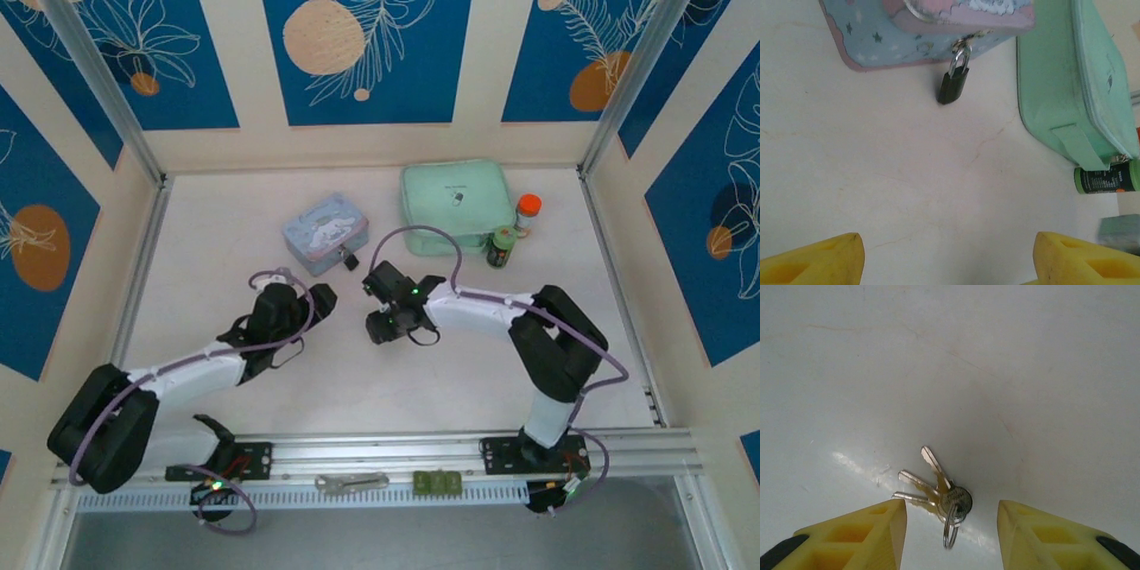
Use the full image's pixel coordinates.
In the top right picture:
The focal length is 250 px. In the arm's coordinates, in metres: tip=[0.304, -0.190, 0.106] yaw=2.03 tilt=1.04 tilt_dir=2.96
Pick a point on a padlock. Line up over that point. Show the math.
Padlock: at (952, 86)
Where the gripper would land: (844, 237)
Error right in the image ≈ 0.071 m
Error up in the image ≈ 0.126 m
Image right, in the arm's axes = (cos(yaw), sin(yaw)) = (cos(2.03), sin(2.03)) = (-0.443, 0.896)
Image up, in the arm's axes = (-sin(yaw), cos(yaw)) = (-0.896, -0.443)
Move = error right × image right + error up × image up = 0.071 × (-0.443, 0.896) + 0.126 × (-0.896, -0.443) = (-0.144, 0.008) m
Target = tip + move = (0.304, -0.190) + (-0.144, 0.008) = (0.160, -0.182) m
Distance to move = √((-0.144)² + 0.008²) = 0.144 m
Lined up before the move (within 0.02 m)? 0.144 ≥ 0.02, so no
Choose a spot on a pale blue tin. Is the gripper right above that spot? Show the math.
Pale blue tin: at (924, 29)
Where the gripper would land: (844, 237)
Error right in the image ≈ 0.001 m
Error up in the image ≈ 0.112 m
Image right, in the arm's axes = (cos(yaw), sin(yaw)) = (cos(2.03), sin(2.03)) = (-0.443, 0.896)
Image up, in the arm's axes = (-sin(yaw), cos(yaw)) = (-0.896, -0.443)
Move = error right × image right + error up × image up = 0.001 × (-0.443, 0.896) + 0.112 × (-0.896, -0.443) = (-0.101, -0.049) m
Target = tip + move = (0.304, -0.190) + (-0.101, -0.049) = (0.203, -0.239) m
Distance to move = √((-0.101)² + (-0.049)²) = 0.112 m
Lined up (within 0.02 m)? 0.112 ≥ 0.02, so no
